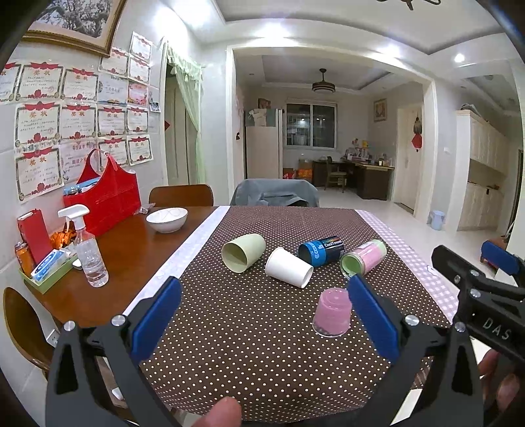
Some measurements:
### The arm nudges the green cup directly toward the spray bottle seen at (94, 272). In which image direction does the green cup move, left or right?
left

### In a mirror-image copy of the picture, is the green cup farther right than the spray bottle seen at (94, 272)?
no

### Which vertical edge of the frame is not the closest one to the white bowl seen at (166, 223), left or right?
right

